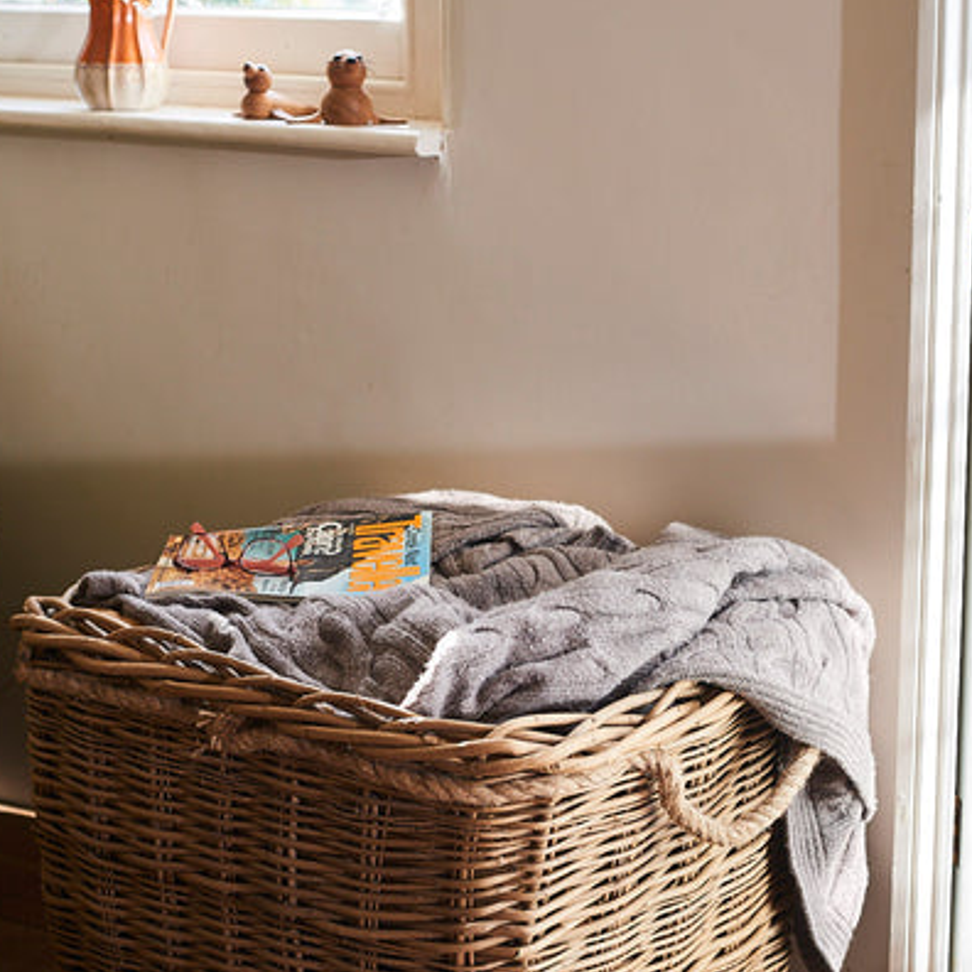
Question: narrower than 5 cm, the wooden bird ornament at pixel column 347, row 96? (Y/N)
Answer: N.

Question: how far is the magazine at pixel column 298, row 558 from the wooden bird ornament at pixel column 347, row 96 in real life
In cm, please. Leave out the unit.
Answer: 59

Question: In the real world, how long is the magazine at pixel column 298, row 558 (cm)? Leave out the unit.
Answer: 29

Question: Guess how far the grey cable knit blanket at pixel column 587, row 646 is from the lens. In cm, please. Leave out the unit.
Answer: 227

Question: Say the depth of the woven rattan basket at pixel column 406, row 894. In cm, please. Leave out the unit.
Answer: 226

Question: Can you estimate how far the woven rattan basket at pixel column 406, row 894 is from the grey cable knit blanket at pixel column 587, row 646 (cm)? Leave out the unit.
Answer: 28

